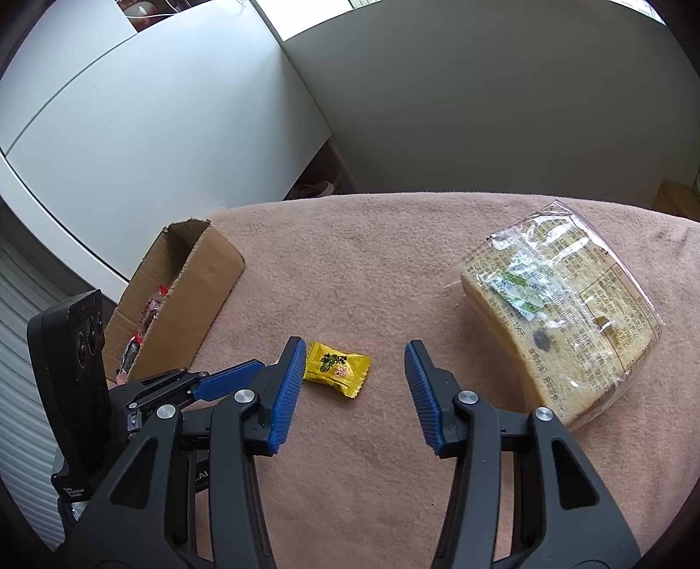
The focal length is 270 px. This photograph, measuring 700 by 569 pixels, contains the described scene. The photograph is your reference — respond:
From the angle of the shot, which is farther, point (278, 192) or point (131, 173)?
point (278, 192)

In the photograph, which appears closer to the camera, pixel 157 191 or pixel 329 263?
pixel 329 263

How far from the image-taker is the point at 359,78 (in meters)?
0.518

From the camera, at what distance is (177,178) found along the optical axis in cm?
37.5

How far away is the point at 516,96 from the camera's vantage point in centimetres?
39.9

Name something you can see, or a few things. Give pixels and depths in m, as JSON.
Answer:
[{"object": "yellow candy", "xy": [334, 367], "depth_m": 0.163}, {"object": "bagged bread loaf", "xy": [559, 315], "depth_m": 0.095}]

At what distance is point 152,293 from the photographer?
31.1 cm

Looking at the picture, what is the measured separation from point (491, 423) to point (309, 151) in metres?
0.703

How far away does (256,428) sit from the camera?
0.067 meters

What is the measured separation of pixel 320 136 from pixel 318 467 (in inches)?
28.93

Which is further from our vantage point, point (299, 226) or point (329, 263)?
point (299, 226)

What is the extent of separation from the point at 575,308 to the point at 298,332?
181 mm

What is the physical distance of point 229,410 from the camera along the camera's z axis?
67 mm

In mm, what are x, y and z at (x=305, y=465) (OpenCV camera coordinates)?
(-29, 119, 137)

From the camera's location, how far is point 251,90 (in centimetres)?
45.5

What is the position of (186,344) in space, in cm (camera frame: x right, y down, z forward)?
(-16.0, 6.6, 22.1)

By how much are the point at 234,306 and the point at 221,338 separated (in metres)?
0.035

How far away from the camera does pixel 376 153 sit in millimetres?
710
